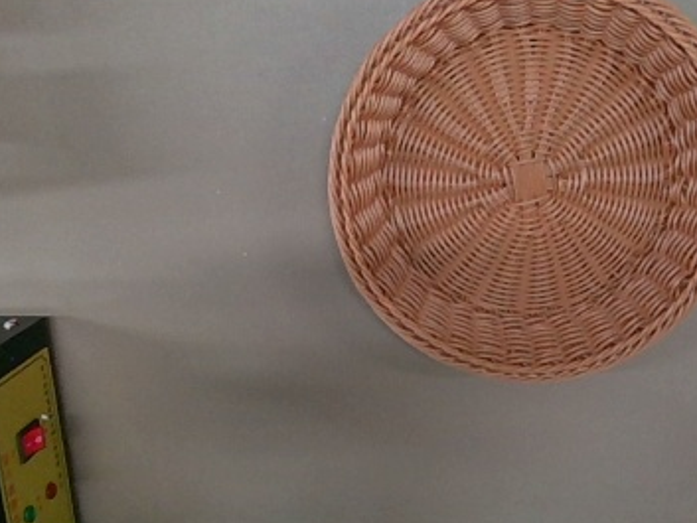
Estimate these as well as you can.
larger camera distance the surface at (111,336) or the surface at (692,297)	surface at (111,336)
the surface at (226,468) or the surface at (646,166) in front	surface at (646,166)
distance camera to the surface at (445,188) (centimetres)	58.1
